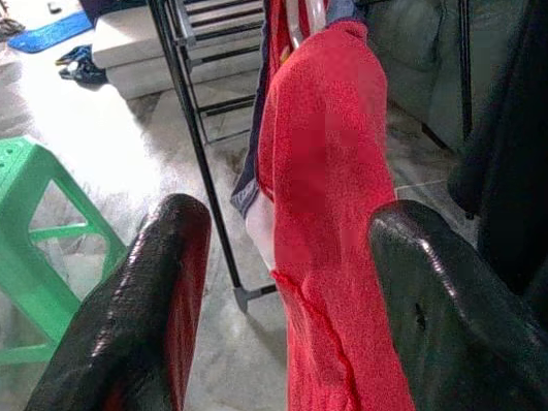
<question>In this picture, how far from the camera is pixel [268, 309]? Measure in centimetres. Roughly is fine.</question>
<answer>approximately 91 cm</answer>
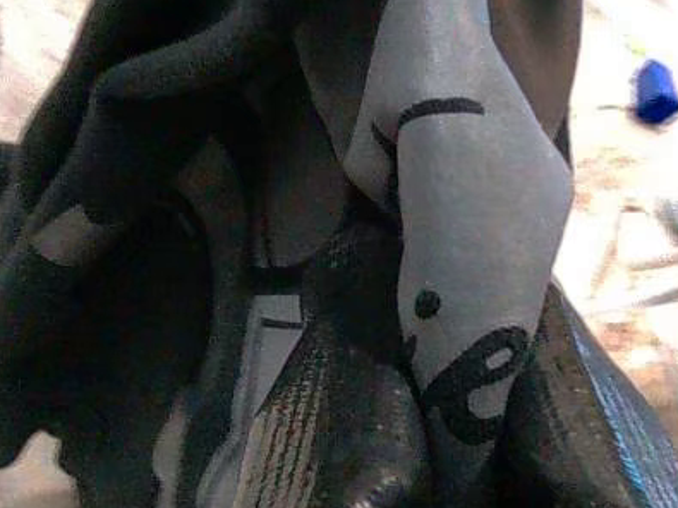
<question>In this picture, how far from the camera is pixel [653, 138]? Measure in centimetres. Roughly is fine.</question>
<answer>approximately 117 cm</answer>
